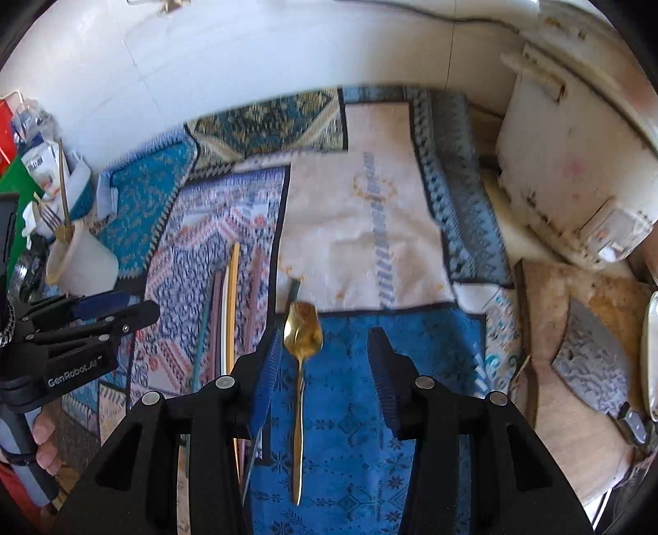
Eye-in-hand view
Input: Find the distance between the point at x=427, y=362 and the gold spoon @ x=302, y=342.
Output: 10.4 cm
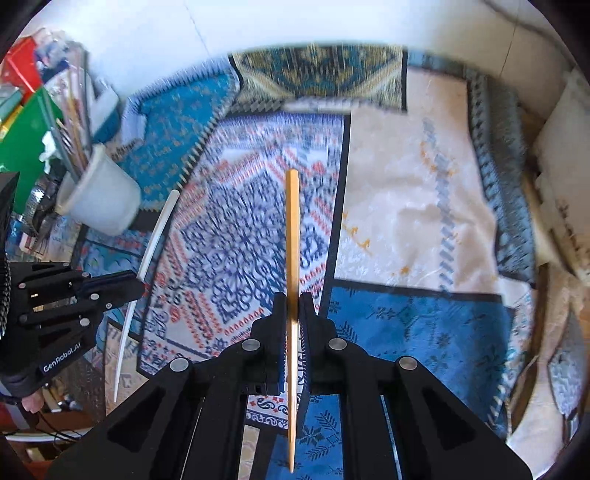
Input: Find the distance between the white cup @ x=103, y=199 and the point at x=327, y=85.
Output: 31.4 cm
